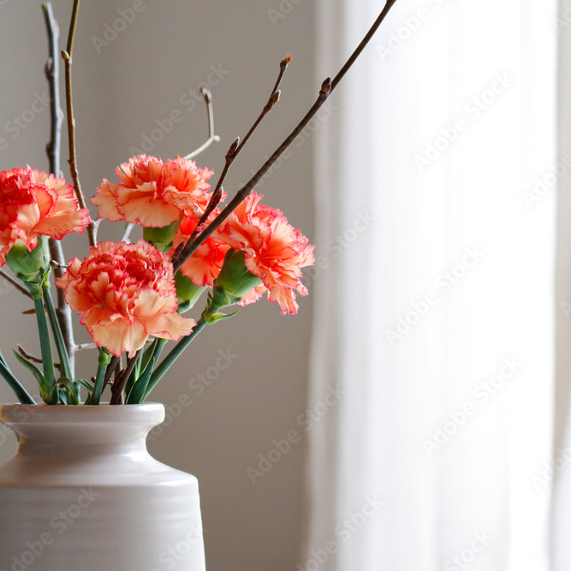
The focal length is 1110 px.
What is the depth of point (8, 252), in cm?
54.3
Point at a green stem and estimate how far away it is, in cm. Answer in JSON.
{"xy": [44, 347], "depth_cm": 57.7}
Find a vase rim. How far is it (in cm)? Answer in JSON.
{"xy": [82, 413], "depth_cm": 55.9}
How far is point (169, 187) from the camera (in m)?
0.570
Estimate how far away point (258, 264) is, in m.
0.557
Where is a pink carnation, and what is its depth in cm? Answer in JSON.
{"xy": [16, 212], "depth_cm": 52.5}
